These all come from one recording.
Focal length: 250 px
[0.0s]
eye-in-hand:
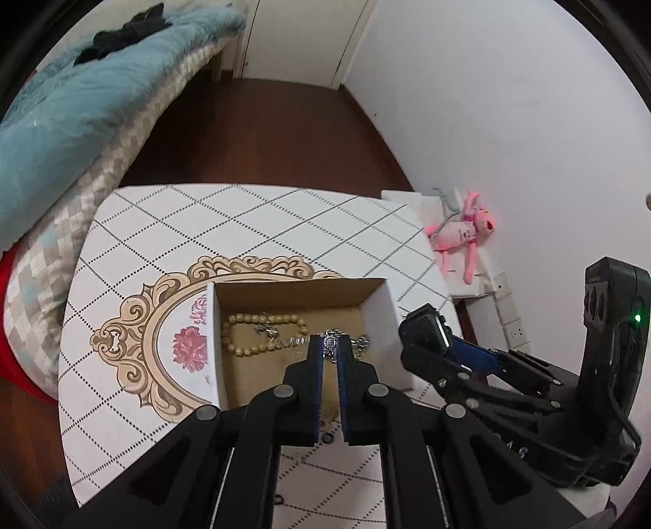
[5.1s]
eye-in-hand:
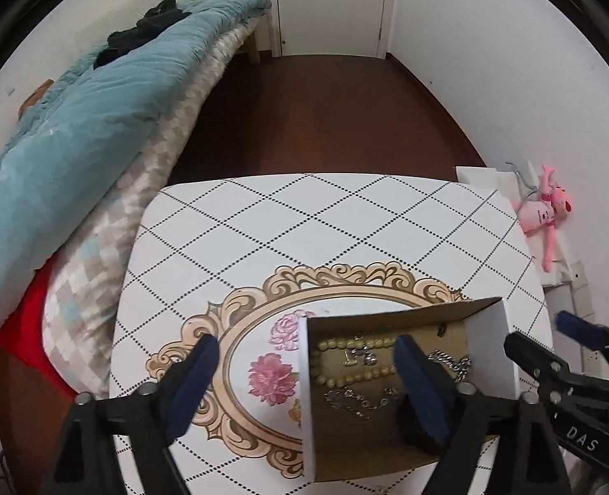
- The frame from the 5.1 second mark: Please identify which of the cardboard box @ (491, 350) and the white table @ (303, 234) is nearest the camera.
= cardboard box
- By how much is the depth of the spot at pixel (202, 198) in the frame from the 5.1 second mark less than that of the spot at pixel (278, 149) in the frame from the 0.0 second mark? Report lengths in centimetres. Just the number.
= 80.1
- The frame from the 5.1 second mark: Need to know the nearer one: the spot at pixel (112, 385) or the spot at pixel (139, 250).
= spot at pixel (112, 385)
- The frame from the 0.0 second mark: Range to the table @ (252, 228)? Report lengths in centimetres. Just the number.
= 31.9
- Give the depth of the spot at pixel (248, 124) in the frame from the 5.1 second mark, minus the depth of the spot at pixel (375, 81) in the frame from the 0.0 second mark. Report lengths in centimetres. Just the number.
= -20.3
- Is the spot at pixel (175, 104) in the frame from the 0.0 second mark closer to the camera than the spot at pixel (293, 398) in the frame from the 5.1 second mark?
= No
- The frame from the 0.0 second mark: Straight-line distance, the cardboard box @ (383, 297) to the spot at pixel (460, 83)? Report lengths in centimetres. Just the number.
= 107.6
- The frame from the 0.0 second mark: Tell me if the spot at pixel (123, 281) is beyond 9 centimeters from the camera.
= Yes
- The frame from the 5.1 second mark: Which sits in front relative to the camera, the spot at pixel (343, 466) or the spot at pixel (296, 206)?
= spot at pixel (343, 466)
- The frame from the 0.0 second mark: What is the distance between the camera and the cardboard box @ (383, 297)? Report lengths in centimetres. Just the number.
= 26.2
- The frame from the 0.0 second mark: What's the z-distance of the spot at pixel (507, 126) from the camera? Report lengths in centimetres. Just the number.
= 57.5
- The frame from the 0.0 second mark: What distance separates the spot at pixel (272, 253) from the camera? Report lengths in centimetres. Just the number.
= 31.1
